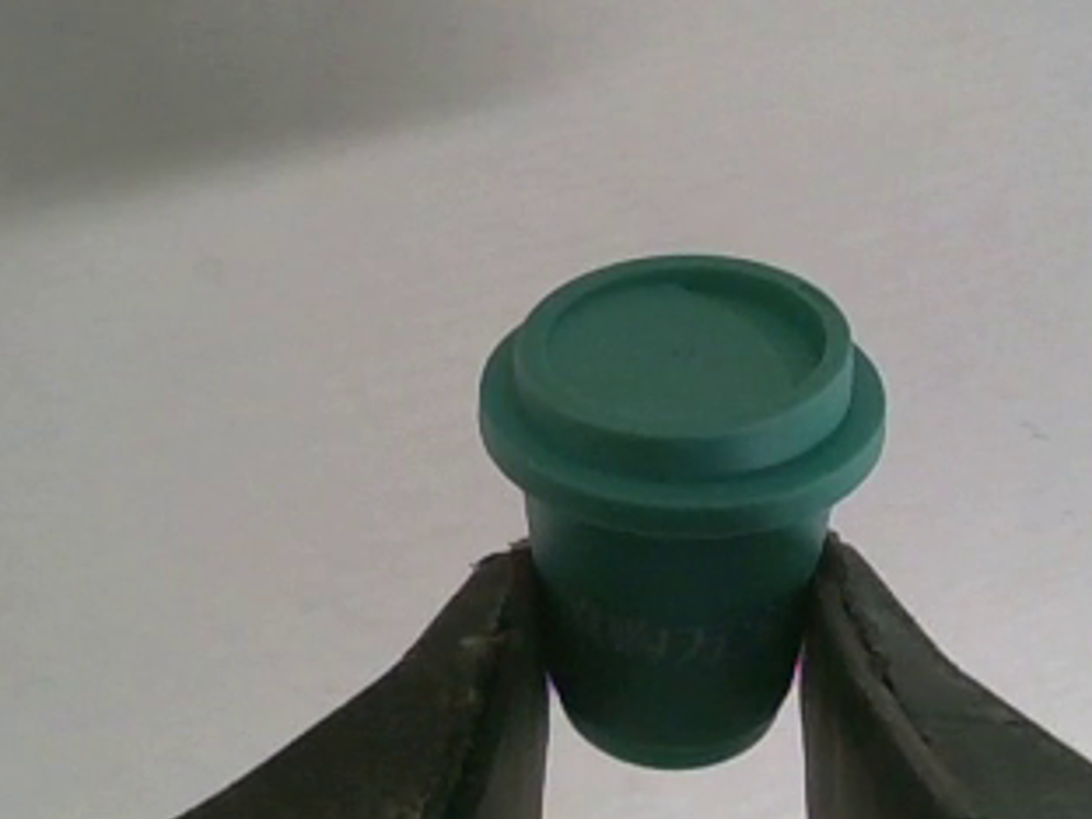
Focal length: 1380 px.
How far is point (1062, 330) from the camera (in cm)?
22.4
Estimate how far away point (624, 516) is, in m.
0.117
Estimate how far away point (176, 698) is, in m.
0.207
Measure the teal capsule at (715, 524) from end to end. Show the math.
True span ≈ 4.7 cm
Endpoints: (640, 262), (773, 723)
Span in the image = sqrt((773 - 640)^2 + (723 - 262)^2) = 480 px
